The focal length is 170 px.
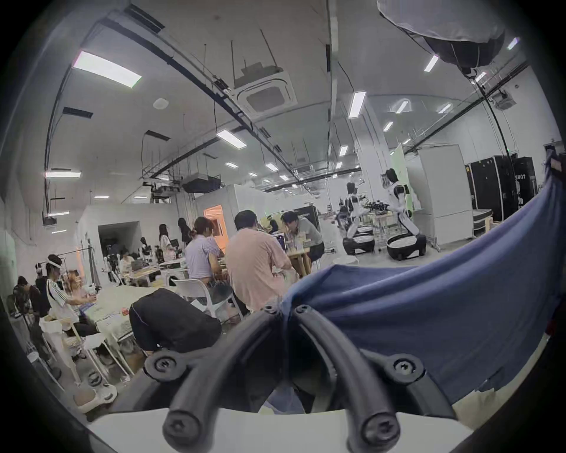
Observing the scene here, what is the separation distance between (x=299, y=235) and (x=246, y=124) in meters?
3.15

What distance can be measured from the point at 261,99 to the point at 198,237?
252.8 centimetres

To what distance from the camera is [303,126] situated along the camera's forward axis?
6124mm

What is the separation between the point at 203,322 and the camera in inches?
29.50

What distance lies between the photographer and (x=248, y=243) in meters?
1.26

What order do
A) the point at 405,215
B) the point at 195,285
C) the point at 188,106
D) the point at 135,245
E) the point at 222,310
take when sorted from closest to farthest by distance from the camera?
the point at 195,285 → the point at 222,310 → the point at 405,215 → the point at 188,106 → the point at 135,245

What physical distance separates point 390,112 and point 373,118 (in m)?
1.31

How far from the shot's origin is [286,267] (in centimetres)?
135.9

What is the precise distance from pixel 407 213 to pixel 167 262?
4031 mm

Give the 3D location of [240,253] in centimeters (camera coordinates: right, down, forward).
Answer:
(-32.9, 20.2, 124.4)

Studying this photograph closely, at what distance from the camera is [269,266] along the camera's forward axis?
4.204 ft

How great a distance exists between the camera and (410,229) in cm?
234.8

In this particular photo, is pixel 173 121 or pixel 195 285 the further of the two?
pixel 173 121

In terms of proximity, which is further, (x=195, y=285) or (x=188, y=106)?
(x=188, y=106)

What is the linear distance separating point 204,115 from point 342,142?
5.24 m

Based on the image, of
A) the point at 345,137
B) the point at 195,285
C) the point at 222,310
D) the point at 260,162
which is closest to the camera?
the point at 195,285

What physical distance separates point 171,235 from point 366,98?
30.704ft

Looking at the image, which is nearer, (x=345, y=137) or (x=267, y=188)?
(x=345, y=137)

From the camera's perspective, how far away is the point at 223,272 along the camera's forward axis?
4.881 feet

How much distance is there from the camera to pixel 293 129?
20.628 feet

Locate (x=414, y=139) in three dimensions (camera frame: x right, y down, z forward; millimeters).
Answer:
(5554, -3696, 5029)

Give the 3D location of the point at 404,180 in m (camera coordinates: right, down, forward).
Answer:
(2.546, -0.987, 2.875)

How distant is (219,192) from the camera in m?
6.67
